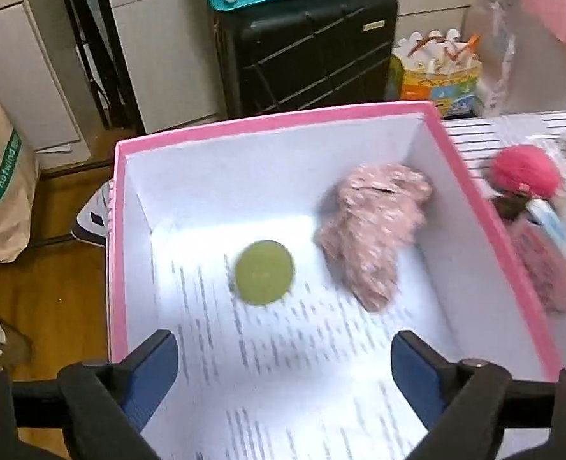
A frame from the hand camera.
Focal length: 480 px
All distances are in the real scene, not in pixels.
A straight line from the point at <350, 409> to the point at <545, 251> would be 189mm long.
A straight line from the point at <151, 39> to the point at <227, 183> would be 759mm long.
A straight line from the point at <190, 240> to the point at <153, 113> would be 831mm long.
The range from the camera to the point at <190, 240> is 357mm.
In this image, the depth of the point at <151, 39> is roughly 934mm.
In camera coordinates, the point at <153, 113> has a depth of 1097mm.
From the viewpoint of this photo, the point at <545, 251> is 325mm away.
